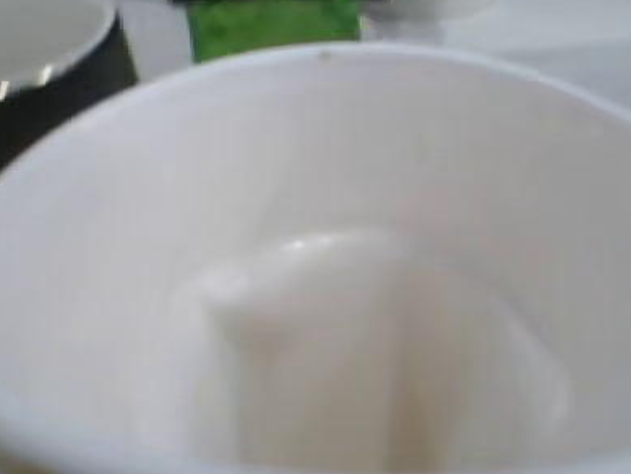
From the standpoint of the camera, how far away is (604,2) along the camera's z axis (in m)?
0.390

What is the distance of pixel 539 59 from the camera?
0.344 m

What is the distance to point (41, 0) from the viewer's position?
20.1 centimetres

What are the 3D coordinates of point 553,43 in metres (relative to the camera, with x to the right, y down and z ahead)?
(0.108, -0.088, 0.356)

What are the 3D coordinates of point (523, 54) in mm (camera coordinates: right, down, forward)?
(92, -81, 348)

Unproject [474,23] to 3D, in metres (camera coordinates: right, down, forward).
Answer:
(0.077, -0.103, 0.378)

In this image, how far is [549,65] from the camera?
33.8 cm

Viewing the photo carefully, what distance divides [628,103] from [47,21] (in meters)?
0.219

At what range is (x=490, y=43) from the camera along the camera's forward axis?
35.8 cm

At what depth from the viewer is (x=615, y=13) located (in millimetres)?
379

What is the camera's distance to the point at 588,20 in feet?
1.231

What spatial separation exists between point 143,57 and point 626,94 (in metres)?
0.211

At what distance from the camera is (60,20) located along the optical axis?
197 mm

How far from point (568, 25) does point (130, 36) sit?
0.693 feet

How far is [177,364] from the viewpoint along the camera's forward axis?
108 millimetres
